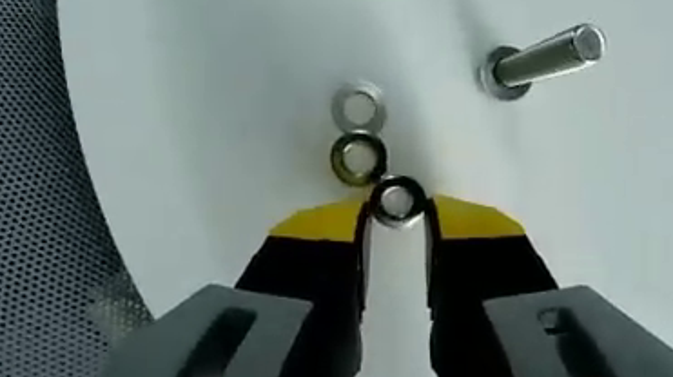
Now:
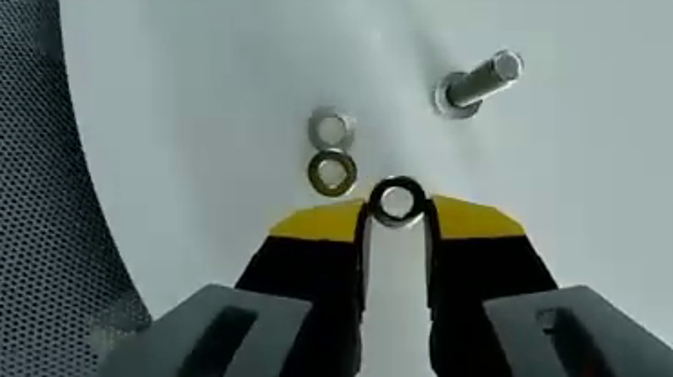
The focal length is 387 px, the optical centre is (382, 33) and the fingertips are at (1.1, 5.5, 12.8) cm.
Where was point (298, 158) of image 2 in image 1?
[319, 142]
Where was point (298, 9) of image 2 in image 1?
out of view
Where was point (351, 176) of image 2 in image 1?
[380, 162]
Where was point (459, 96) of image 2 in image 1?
[509, 75]
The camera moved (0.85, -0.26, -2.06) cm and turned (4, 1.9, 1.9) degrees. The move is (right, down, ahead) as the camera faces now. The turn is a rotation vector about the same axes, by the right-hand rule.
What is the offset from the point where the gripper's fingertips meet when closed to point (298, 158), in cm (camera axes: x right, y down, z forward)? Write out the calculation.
Same point in image 1: (319, 142)
Lens distortion: too large to triangulate
Estimated depth ≈ 14.4 cm
Right of the camera ≈ -3.3 cm
Down from the camera ≈ 4.9 cm
Offset = (right, down, depth) − fingertips = (-3.3, 4.9, 14.4) − (1.1, 5.5, 12.8) = (-4.4, -0.6, 1.6) cm
If I closed now, would that point be between the fingertips? no
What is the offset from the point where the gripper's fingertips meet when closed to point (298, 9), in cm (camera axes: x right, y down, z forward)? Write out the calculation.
Same point in image 1: out of view, so can't triangulate
Estimated depth ≈ 16.1 cm
Right of the camera = (x − centre x) × depth ÷ focal length = (298 − 382) × 16.1 ÷ 387 = -3.5 cm
Down from the camera = (y − centre y) × depth ÷ focal length = (9 − 33) × 16.1 ÷ 387 = -1.0 cm
Offset = (right, down, depth) − fingertips = (-3.5, -1.0, 16.1) − (1.1, 5.5, 12.8) = (-4.6, -6.5, 3.3) cm
If I closed now, would that point be between the fingertips? no
